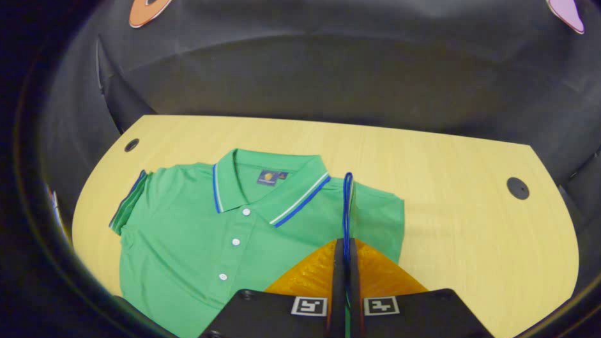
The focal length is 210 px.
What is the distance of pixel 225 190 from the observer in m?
0.278

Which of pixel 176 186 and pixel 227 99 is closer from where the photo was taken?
pixel 176 186

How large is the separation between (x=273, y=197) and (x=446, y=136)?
0.337 metres

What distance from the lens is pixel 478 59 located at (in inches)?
7.36

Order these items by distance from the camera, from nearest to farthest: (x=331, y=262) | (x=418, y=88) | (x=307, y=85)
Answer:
(x=331, y=262) → (x=418, y=88) → (x=307, y=85)

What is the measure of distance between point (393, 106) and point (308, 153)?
0.589 ft

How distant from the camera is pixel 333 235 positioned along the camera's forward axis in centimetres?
22.2

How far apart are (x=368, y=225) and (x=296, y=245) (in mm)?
86

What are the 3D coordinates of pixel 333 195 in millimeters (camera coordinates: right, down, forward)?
(42, 39, 264)

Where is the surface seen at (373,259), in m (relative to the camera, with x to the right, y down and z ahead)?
(0.041, 0.064, 0.109)

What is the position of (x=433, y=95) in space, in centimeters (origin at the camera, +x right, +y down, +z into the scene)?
(22.3, -14.3, 27.7)

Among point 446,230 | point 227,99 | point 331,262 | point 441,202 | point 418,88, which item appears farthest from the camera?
point 227,99

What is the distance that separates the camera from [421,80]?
0.263 m

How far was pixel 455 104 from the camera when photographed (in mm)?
273

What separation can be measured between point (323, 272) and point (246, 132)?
345mm

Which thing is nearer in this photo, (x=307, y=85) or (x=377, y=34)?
(x=377, y=34)

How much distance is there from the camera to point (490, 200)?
201 millimetres

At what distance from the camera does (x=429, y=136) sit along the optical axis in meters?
0.326

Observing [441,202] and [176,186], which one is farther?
[176,186]

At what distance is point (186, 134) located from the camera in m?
0.412

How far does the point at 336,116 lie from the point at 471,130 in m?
0.286

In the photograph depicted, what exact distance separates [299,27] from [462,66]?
0.276m

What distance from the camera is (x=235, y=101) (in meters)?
0.407
